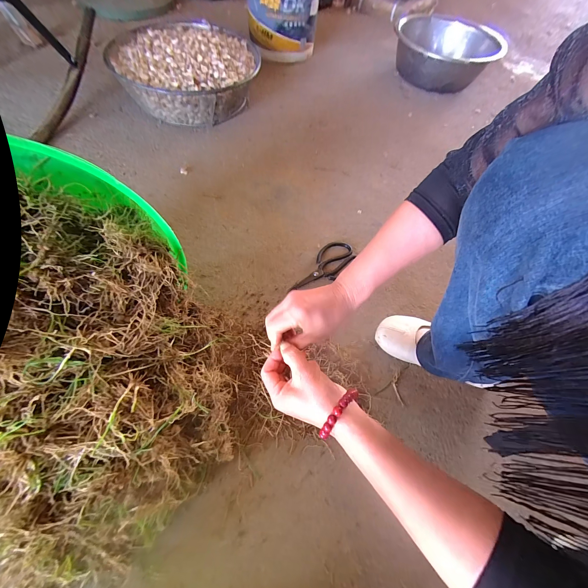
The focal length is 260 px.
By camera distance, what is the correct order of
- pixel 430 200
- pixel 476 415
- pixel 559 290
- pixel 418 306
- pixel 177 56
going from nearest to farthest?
pixel 559 290
pixel 430 200
pixel 476 415
pixel 418 306
pixel 177 56

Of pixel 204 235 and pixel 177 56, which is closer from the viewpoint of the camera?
pixel 204 235

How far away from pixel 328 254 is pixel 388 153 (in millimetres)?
461

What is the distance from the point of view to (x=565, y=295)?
0.157m

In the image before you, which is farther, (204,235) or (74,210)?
(204,235)

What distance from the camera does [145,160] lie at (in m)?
0.727

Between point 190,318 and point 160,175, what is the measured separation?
46.9cm

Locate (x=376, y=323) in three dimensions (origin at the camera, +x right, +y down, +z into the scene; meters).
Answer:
(0.175, 0.063, 0.548)

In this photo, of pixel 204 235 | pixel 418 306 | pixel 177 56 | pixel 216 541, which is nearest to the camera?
pixel 216 541

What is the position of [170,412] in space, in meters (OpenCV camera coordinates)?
(-0.183, 0.175, 0.383)

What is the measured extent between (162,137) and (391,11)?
56.14 inches

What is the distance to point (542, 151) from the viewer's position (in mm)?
158

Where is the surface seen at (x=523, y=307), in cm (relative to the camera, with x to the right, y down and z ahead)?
(15.6, 0.9, 17.5)

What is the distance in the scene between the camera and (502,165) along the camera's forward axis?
17.9 centimetres

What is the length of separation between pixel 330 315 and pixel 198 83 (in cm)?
80.7

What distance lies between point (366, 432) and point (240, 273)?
42.3cm

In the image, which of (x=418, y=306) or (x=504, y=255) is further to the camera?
(x=418, y=306)

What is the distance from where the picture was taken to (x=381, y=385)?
0.483 m

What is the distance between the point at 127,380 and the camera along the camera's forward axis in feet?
1.150

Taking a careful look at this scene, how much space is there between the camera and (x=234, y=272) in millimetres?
580

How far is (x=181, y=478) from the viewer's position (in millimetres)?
362

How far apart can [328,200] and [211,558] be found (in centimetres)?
75.1

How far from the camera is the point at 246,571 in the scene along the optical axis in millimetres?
353
